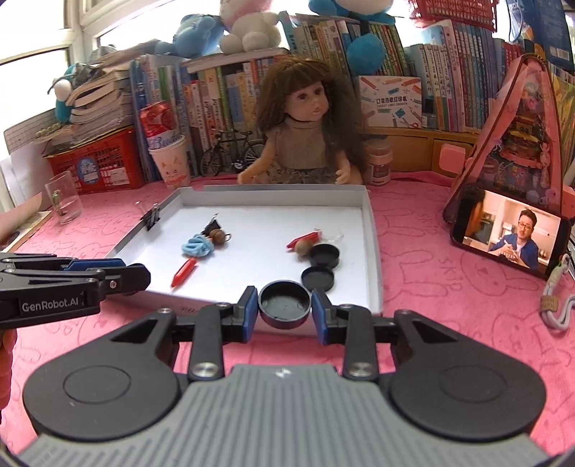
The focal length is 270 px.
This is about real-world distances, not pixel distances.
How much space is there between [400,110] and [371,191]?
168 mm

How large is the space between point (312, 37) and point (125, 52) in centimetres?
42.5

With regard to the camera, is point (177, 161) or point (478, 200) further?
point (177, 161)

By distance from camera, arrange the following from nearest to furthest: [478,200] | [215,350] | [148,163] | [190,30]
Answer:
[215,350]
[478,200]
[190,30]
[148,163]

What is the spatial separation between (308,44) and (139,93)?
373 mm

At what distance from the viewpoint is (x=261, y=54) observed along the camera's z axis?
42.9 centimetres

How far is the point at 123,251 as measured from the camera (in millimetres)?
299

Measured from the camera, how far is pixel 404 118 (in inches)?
16.82

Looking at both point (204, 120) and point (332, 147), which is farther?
point (204, 120)

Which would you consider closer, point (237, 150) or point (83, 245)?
point (83, 245)

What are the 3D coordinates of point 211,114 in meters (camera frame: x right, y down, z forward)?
(-0.155, -0.243, 0.519)

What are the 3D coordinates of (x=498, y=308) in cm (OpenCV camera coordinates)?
(21.5, 8.0, 19.6)

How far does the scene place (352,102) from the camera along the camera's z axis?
38.9 cm

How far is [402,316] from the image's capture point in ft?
0.28

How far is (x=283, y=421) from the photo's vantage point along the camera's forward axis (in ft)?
0.13

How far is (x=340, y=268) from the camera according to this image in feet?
0.91

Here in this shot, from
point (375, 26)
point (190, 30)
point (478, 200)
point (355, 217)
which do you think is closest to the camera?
point (478, 200)

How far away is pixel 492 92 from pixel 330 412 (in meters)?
0.62

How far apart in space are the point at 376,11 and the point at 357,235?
18.62 inches

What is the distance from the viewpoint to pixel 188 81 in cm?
47.8

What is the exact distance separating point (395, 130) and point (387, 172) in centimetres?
8.4

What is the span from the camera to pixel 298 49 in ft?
1.42

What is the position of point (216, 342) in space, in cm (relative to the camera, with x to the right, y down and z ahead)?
(-2.0, 3.2, 7.0)
